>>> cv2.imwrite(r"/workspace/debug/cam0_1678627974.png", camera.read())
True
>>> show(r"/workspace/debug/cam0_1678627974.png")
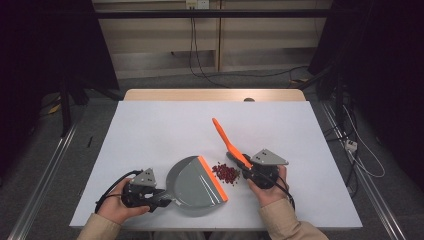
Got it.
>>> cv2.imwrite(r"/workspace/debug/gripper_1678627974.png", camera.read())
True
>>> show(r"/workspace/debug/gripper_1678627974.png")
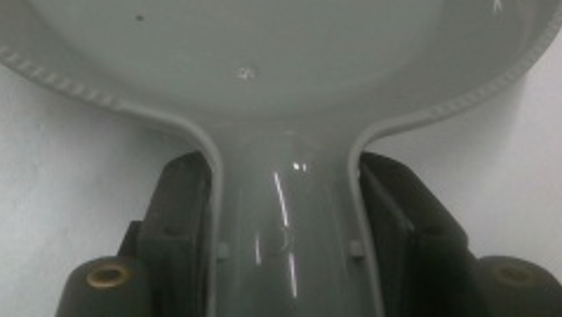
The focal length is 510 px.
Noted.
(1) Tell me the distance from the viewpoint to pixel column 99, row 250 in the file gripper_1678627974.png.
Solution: 11.3 cm.
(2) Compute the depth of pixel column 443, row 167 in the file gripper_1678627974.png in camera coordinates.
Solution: 15.7 cm.
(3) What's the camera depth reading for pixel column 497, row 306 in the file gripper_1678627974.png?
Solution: 6.5 cm.
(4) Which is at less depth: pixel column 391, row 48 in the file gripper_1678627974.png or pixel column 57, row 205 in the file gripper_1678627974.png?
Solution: Pixel column 57, row 205 in the file gripper_1678627974.png.
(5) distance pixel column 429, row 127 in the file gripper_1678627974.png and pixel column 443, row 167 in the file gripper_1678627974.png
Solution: 1.3 cm.
